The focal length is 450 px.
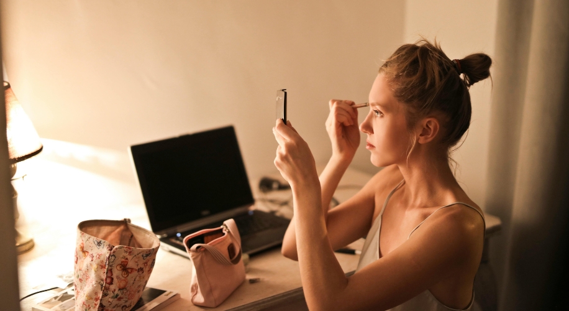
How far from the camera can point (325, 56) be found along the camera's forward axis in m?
1.77

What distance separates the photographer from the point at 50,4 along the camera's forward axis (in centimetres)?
128

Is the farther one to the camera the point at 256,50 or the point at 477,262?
the point at 256,50

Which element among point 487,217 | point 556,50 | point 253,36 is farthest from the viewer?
point 253,36

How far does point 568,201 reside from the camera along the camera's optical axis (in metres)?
1.18

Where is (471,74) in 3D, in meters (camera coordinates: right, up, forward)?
(0.40, 0.17, 0.97)

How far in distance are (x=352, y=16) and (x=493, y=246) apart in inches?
38.9

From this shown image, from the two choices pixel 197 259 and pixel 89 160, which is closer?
pixel 197 259

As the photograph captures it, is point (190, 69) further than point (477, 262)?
Yes

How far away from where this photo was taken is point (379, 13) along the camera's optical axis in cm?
182

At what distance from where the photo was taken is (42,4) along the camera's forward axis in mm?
1270

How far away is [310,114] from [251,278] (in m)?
0.89

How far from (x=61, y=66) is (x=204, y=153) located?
19.1 inches

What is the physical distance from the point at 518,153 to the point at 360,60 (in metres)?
0.77

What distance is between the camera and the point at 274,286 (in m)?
1.03

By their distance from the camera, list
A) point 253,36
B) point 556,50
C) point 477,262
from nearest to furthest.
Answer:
point 477,262 → point 556,50 → point 253,36

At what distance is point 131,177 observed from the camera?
5.03 ft

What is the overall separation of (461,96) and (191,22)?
37.0 inches

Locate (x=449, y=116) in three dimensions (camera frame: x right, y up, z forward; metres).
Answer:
(0.34, 0.08, 0.94)

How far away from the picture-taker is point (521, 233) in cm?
125

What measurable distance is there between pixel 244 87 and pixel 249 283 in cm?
83

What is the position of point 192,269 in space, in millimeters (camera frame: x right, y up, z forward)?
(-195, -243, 962)

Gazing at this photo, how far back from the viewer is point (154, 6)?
1433 millimetres
